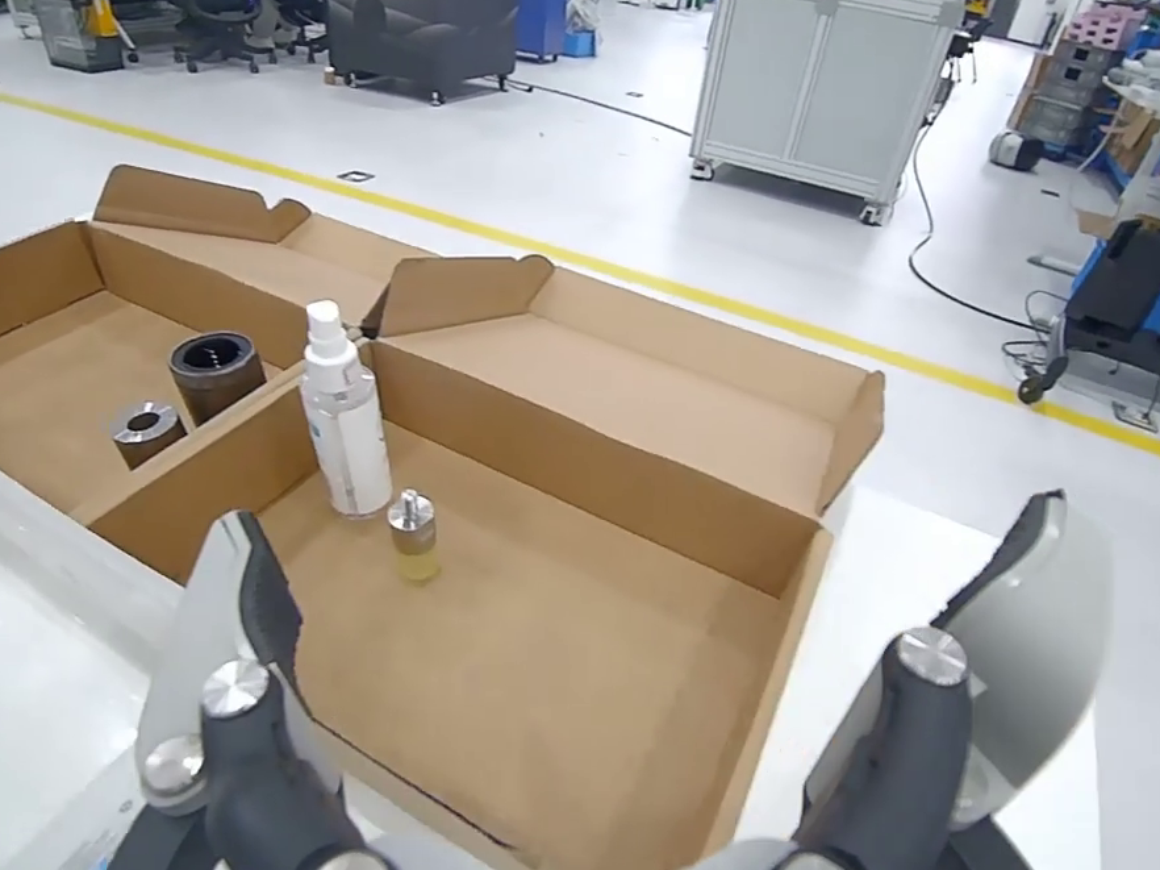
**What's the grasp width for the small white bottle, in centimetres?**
3.8

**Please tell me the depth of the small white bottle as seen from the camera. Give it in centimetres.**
34.2

